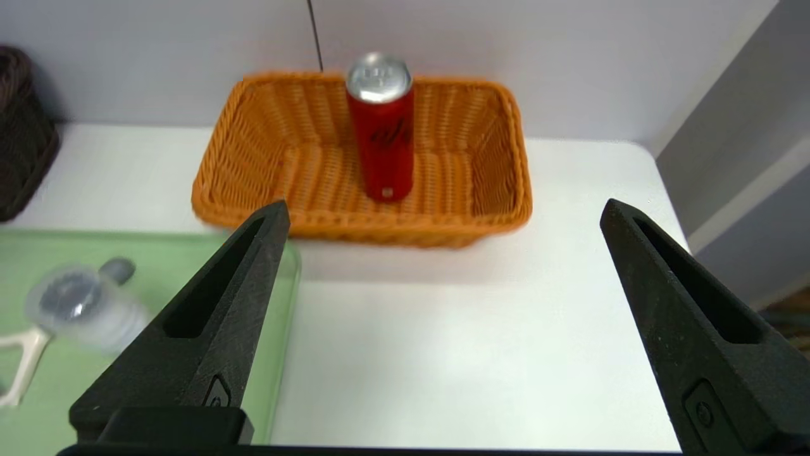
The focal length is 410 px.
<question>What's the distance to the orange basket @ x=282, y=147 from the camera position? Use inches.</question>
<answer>18.9 inches</answer>
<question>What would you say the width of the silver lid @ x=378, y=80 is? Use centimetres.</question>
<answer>5.0 centimetres</answer>
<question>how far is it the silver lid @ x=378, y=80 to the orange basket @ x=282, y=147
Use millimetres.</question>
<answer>203 millimetres</answer>
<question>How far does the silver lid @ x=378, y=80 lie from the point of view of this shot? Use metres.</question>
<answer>0.321 metres</answer>
